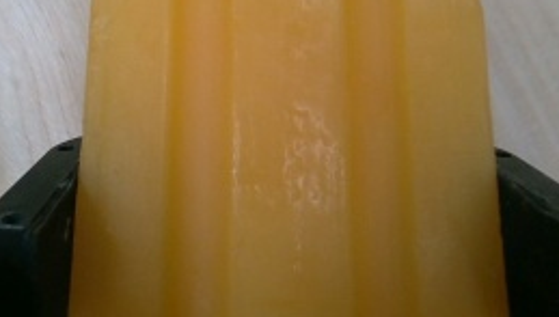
Along the viewing direction, how far away is the spot at (182, 44), in cm?
=> 7.8
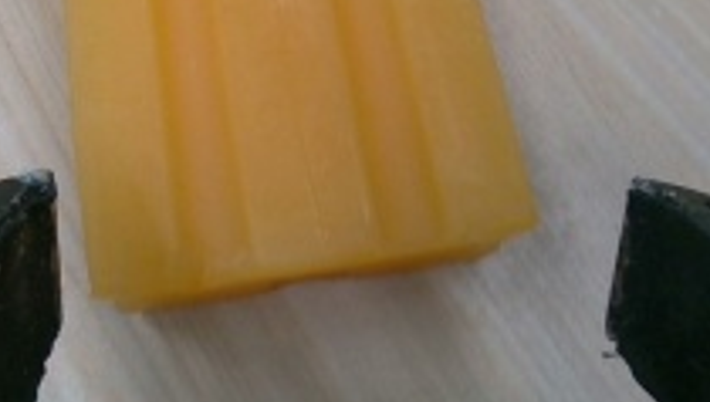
Along the viewing direction, how far away is the orange block seen at (282, 25), in cm?
=> 12.5
